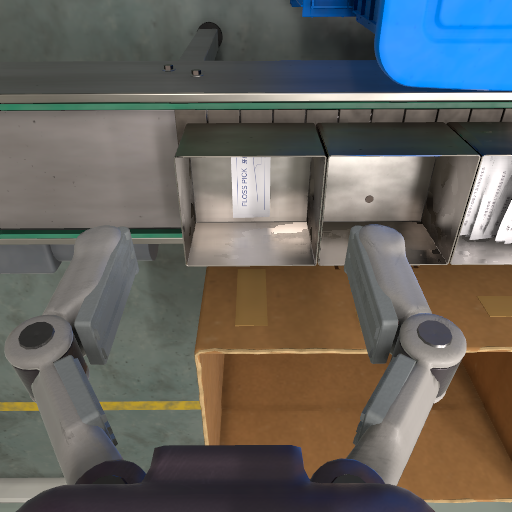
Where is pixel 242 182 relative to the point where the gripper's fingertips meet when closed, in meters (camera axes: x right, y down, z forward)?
(-0.013, -0.093, 0.440)

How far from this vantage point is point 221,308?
0.69 metres

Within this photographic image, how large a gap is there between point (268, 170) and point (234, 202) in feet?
0.20

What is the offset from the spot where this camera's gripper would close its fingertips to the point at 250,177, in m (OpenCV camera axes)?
(-0.003, -0.098, 0.436)

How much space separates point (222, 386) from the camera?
108.3cm

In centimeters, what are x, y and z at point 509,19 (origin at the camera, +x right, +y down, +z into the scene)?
(18.6, -17.3, 32.8)

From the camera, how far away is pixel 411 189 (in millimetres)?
570

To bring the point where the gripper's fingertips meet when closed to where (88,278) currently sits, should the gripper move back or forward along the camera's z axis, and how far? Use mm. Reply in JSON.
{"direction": "back", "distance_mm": 18}

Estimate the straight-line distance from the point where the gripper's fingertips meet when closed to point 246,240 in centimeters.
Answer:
43.9

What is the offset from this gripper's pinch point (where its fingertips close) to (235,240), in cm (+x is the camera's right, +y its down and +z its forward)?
(-2.1, -2.0, 43.8)

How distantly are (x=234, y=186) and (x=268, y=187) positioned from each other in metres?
0.04

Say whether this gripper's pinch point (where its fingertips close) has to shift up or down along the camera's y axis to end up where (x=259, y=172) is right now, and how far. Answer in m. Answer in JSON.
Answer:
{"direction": "up", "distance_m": 0.104}

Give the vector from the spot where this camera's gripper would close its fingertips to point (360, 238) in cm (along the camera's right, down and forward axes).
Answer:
(3.1, -0.5, -0.6)

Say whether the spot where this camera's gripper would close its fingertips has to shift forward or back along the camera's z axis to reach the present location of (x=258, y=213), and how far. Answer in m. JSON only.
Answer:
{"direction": "forward", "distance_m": 0.465}

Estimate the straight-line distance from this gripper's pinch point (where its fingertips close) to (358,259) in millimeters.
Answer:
31

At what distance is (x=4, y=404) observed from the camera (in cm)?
165.7

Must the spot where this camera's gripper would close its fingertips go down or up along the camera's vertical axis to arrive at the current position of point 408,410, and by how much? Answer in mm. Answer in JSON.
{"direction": "down", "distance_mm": 27}

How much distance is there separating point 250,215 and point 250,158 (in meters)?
0.08

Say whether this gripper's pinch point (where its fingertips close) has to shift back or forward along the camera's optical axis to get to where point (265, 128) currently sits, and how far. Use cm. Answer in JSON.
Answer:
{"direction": "forward", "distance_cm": 38.6}

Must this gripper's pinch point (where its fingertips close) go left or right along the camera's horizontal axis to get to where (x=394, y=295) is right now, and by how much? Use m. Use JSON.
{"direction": "right", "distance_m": 0.035}
